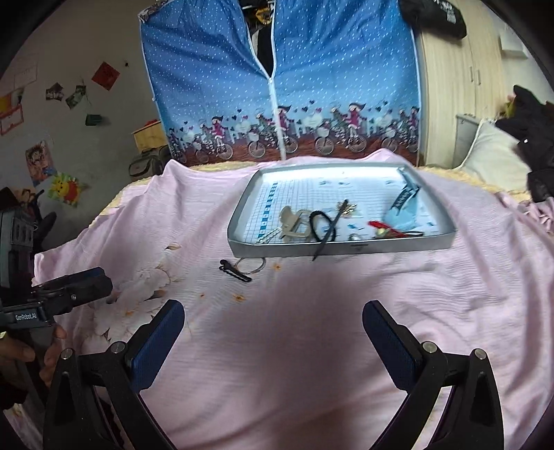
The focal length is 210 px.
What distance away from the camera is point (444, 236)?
0.23 metres

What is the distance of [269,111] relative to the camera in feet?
3.05

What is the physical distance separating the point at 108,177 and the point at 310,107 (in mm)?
2089

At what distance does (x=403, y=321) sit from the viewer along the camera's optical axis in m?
0.18

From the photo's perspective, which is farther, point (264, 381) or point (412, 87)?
point (412, 87)

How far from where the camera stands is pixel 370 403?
12.0cm

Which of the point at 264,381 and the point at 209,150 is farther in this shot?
the point at 209,150

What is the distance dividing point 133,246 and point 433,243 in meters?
0.49

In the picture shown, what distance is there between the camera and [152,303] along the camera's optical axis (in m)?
0.22

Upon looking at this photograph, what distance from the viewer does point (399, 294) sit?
20.4 centimetres

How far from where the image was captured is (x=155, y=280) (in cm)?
25.4

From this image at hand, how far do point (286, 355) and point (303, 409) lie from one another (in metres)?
0.06

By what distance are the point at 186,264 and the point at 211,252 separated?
0.147 ft

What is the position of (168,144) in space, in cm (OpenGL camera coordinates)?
(-70.6, 64.8, -119.5)

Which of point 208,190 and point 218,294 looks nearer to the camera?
point 218,294

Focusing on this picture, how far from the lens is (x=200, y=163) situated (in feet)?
3.97

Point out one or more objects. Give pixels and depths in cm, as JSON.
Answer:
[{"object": "tray", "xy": [346, 248], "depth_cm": 26.2}, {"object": "pink bedspread", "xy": [312, 329], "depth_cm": 19.6}, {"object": "blue dotted wardrobe cover", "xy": [277, 87], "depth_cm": 83.9}, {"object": "black hair clip", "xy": [235, 271], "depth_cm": 28.1}]

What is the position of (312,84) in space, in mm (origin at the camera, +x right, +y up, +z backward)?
(184, 741, -795)
